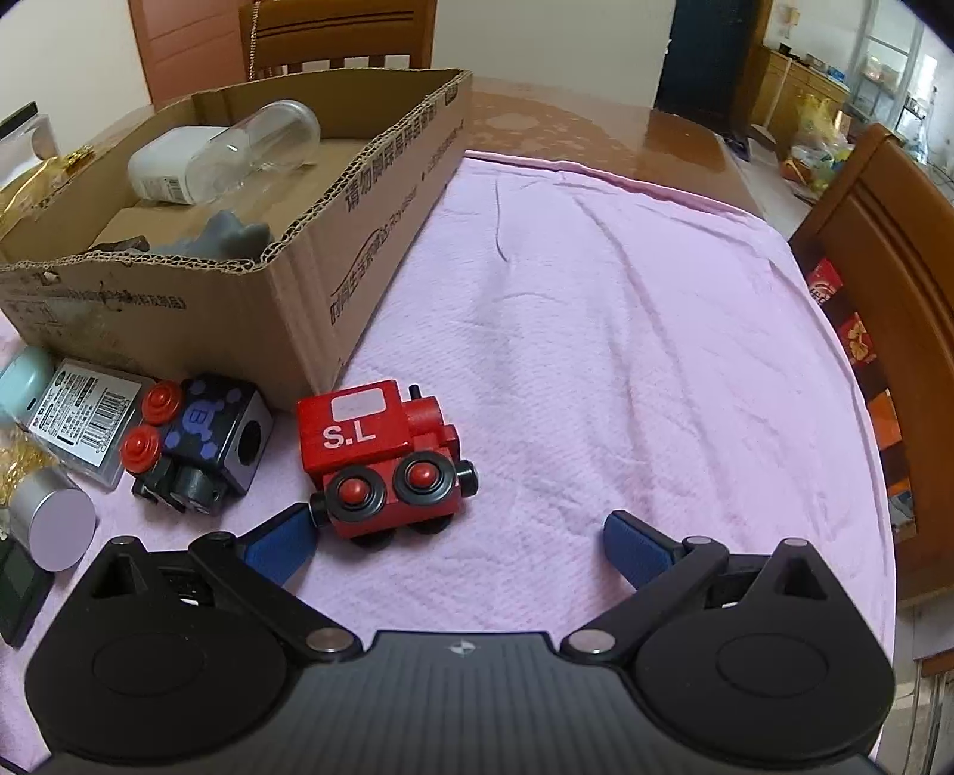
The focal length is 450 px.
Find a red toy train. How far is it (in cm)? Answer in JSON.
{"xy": [386, 467], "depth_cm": 13.2}
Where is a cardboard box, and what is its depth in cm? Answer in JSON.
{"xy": [279, 321], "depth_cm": 12.2}
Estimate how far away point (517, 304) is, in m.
0.20
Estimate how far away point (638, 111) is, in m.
0.40
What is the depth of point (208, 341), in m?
0.13
